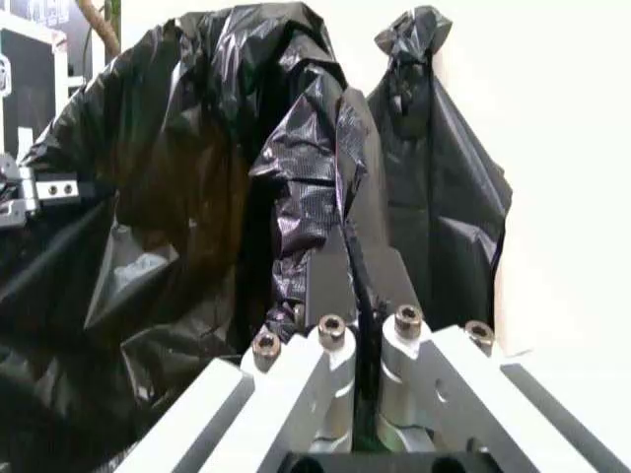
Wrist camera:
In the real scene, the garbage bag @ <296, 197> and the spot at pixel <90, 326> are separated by 21 centimeters, point to point.
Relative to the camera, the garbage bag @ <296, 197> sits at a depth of 16 centimeters.
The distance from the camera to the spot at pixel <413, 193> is 38 centimeters.
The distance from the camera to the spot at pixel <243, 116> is 22 centimeters.
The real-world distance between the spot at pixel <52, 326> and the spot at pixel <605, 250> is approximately 49 centimeters.
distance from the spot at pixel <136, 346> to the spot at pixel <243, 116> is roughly 17 centimeters
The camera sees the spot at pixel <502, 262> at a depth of 35 centimeters.
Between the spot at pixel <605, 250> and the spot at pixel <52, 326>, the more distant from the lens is the spot at pixel <605, 250>.
